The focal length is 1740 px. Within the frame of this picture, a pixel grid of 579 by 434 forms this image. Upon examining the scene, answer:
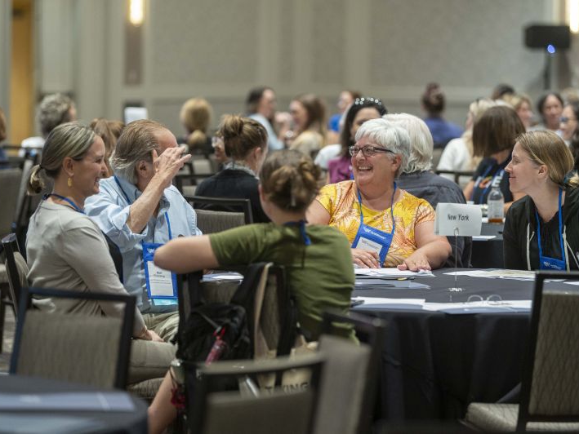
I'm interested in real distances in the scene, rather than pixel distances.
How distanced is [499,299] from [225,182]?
350cm

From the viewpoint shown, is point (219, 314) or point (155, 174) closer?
point (219, 314)

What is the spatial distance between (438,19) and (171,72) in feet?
12.0

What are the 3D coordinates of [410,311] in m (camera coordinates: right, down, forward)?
(0.37, 0.29, 5.33)

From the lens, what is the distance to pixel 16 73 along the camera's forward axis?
81.1ft

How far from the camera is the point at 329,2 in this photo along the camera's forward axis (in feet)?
73.4

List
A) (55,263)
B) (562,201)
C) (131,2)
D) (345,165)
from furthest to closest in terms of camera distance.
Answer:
(131,2) → (345,165) → (562,201) → (55,263)

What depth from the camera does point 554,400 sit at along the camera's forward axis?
4805 millimetres

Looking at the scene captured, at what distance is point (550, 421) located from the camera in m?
4.81

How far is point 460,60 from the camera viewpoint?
2316 centimetres

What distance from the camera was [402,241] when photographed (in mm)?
7094

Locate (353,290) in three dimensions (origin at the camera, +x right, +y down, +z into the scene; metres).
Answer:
(0.21, 0.24, 5.61)

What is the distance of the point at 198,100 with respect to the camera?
1531 centimetres

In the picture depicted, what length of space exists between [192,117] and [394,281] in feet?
30.3

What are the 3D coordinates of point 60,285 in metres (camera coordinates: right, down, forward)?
(-0.74, 0.22, 5.62)

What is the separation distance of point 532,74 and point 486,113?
12934mm

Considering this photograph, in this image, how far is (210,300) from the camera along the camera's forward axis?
5.14 m

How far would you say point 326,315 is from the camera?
14.2ft

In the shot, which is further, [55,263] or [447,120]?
[447,120]

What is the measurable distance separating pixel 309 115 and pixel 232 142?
7571 mm

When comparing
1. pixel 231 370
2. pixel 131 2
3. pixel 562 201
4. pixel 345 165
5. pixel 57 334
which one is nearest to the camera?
pixel 231 370

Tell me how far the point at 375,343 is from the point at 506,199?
20.8ft

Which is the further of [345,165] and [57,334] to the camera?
[345,165]
